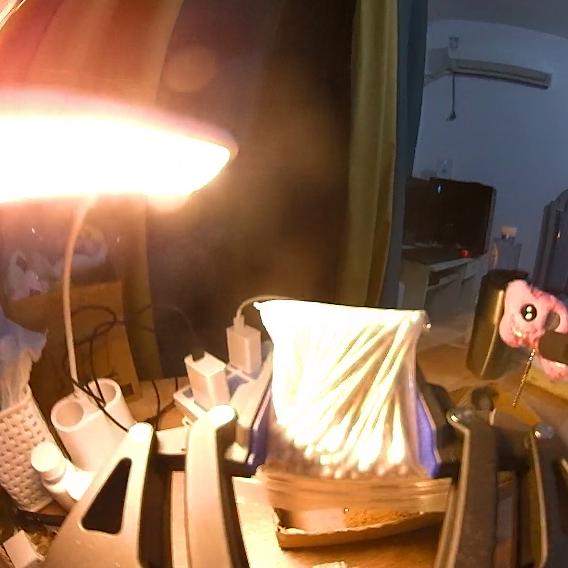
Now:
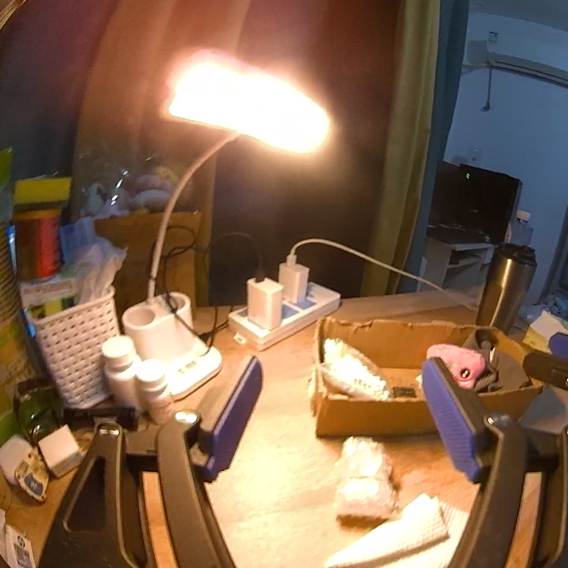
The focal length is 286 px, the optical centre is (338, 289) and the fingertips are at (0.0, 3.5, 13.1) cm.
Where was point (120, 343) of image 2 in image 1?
[48, 453]
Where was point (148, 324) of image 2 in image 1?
[77, 423]
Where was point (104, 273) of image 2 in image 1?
[18, 371]
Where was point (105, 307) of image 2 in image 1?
[24, 412]
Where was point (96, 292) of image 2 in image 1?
[14, 395]
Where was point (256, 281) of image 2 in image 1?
[194, 359]
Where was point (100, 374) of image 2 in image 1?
[39, 479]
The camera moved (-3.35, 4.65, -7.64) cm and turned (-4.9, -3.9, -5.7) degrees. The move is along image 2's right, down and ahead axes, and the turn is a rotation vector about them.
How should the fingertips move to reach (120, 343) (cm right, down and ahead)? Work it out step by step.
In image 1: (48, 453)
Lens distortion: too large to triangulate
Depth ~ 20.3 cm
Right of the camera ~ -20.0 cm
Down from the camera ~ 5.0 cm
Offset = (right, down, depth) - fingertips = (-20.0, 5.0, 20.3) - (0.0, 3.5, 13.1) = (-20.0, 1.5, 7.2) cm
Would closing now pinch that exact spot? no
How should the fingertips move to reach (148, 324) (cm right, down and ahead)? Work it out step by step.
In image 1: (77, 423)
Lens distortion: too large to triangulate
Depth ~ 26.5 cm
Right of the camera ~ -21.1 cm
Down from the camera ~ 3.9 cm
Offset = (right, down, depth) - fingertips = (-21.1, 3.9, 26.5) - (0.0, 3.5, 13.1) = (-21.1, 0.4, 13.4) cm
Would closing now pinch that exact spot? no
